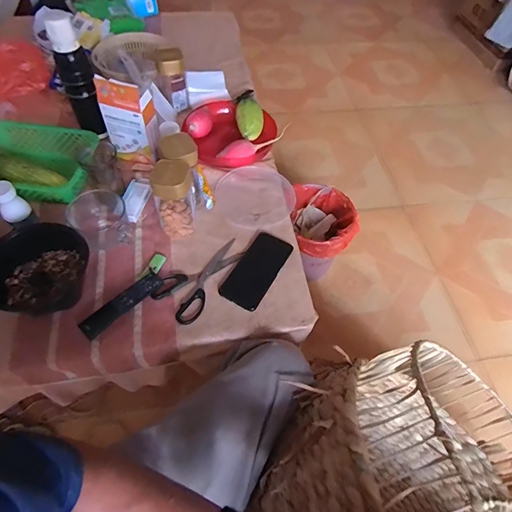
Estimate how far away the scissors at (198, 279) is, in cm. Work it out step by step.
Edge pixels: (235, 238), (174, 317)
Real size across the line of sight ≈ 18.4 cm
Apparent size = √((235 - 174)² + (317 - 238)²) = 100 px
Focal length ≈ 380 px
Depth = focal length × real size / apparent size = 380 × 18.4 / 100 = 69.9 cm
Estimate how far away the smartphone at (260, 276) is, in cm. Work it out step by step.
Edge pixels: (276, 237), (234, 303)
Real size across the line of sight ≈ 14.9 cm
Apparent size = √((276 - 234)² + (303 - 237)²) = 78 px
Depth = focal length × real size / apparent size = 380 × 14.9 / 78 = 72.6 cm
